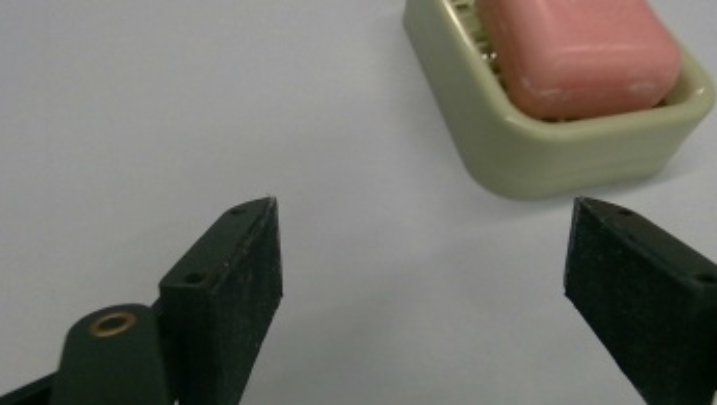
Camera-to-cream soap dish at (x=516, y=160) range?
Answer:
5.9 in
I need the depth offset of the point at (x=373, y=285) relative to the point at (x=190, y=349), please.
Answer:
3.1 in
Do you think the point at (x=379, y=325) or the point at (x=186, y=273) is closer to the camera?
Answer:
the point at (x=186, y=273)
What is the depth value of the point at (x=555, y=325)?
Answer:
5.5 in
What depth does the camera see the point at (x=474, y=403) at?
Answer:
5.0 in
